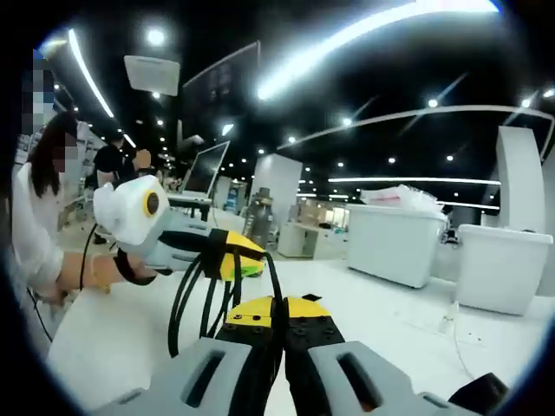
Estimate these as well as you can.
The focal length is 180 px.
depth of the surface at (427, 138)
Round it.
Around 264 cm.
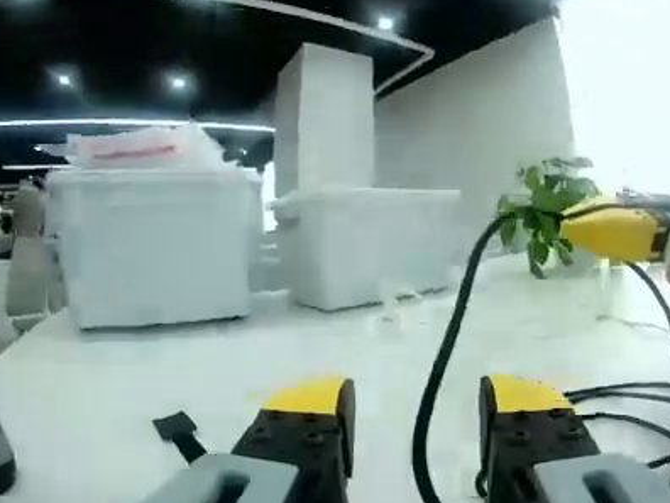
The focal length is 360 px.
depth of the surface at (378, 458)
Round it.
Around 22 cm.
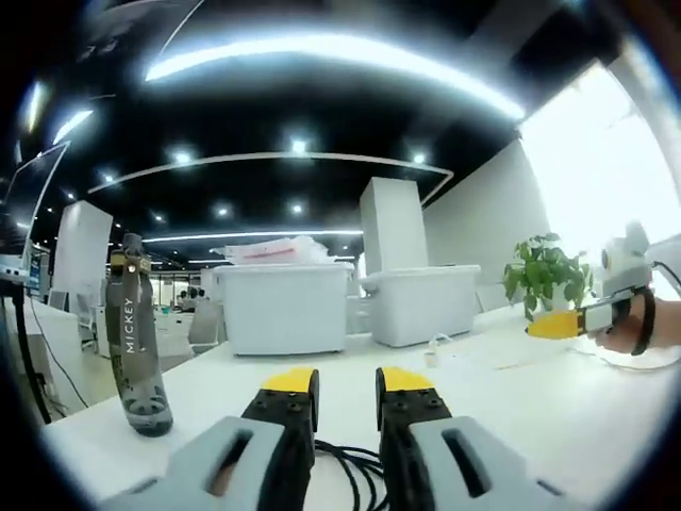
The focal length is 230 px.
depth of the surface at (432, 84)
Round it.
Around 170 cm.
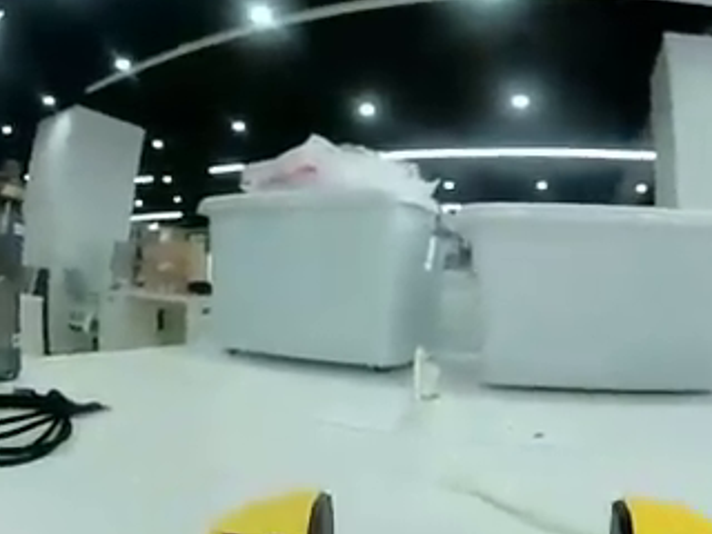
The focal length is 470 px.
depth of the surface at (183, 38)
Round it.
Around 366 cm.
